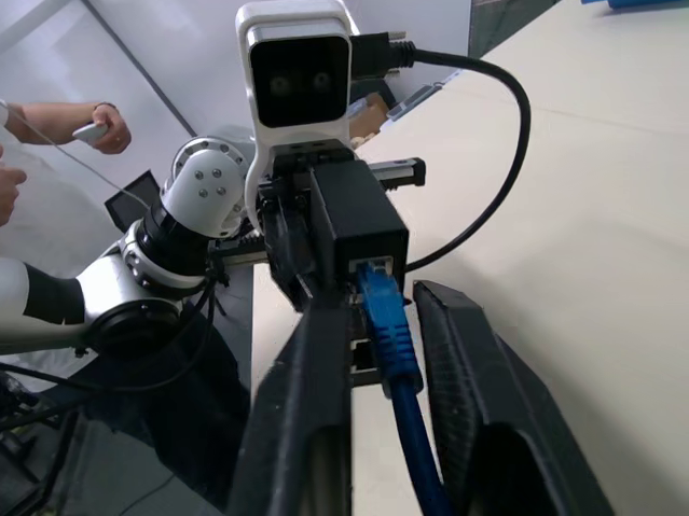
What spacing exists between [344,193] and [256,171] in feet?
0.210

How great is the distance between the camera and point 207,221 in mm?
275

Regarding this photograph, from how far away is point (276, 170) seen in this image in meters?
0.175

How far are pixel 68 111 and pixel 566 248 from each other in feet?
3.172

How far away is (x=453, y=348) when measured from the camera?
0.069 meters

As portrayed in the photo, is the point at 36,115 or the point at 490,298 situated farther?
the point at 36,115

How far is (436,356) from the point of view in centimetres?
7.8

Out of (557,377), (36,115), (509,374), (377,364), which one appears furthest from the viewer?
(36,115)

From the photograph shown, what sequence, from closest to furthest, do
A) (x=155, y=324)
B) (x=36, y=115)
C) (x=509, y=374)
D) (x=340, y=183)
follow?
(x=509, y=374) → (x=340, y=183) → (x=155, y=324) → (x=36, y=115)

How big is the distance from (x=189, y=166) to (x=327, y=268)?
0.172 meters

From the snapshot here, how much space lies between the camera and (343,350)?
2.70 inches

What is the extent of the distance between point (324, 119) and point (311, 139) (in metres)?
0.011

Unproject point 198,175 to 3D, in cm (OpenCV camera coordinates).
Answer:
(-8.9, -5.1, 25.9)

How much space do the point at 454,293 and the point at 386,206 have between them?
0.041 meters

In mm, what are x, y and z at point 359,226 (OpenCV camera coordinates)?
(4, -8, 115)

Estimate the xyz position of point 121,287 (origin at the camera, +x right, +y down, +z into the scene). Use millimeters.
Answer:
(-160, 21, 302)

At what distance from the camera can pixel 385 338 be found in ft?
0.302

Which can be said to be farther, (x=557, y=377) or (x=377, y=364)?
(x=557, y=377)

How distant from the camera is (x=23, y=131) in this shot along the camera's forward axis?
0.842 m

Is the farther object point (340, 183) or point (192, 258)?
point (192, 258)

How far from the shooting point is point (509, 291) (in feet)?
0.926

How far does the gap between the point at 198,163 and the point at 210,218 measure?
0.121 ft

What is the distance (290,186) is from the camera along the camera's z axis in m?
0.172
